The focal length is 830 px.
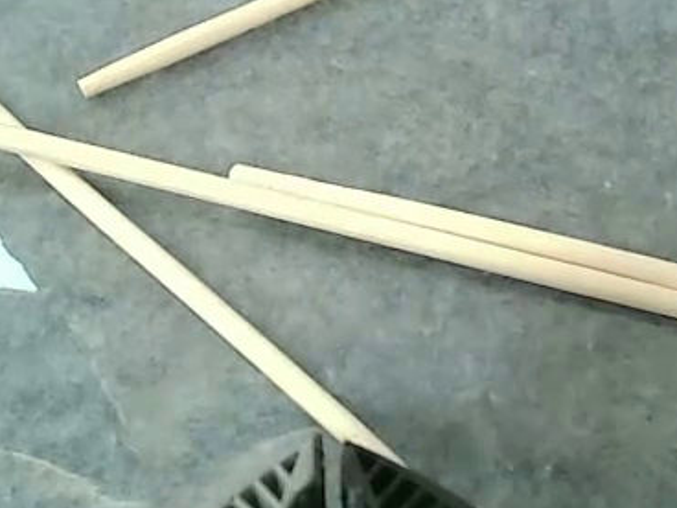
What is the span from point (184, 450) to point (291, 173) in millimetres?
65

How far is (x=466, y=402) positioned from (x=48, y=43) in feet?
0.432

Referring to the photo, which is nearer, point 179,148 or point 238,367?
point 238,367

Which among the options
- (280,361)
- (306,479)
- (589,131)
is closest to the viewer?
(306,479)

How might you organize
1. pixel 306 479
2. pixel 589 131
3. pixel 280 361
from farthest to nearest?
pixel 589 131
pixel 280 361
pixel 306 479

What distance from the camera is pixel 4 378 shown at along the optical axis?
0.569ft

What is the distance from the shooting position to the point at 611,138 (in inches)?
7.43

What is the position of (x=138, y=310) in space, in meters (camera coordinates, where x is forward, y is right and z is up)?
(0.178, -0.042, -0.012)

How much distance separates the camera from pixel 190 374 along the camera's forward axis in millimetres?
171

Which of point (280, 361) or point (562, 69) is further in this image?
point (562, 69)

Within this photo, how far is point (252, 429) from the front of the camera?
6.48 inches

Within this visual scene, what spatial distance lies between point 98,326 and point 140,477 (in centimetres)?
3.4

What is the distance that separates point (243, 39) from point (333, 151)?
38 millimetres

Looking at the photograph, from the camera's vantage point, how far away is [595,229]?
17.9 centimetres

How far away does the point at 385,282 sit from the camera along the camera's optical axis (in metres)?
0.177

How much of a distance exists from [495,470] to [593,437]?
0.068 ft

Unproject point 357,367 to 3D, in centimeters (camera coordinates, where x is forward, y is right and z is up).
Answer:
(16.9, 0.4, -2.3)

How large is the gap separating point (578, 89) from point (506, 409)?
8.0 centimetres

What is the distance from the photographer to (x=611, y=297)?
168 millimetres

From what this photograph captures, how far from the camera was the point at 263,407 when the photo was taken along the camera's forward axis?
0.166m

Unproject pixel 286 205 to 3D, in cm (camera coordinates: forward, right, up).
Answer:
(18.0, -1.1, 1.0)

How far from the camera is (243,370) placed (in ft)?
0.558
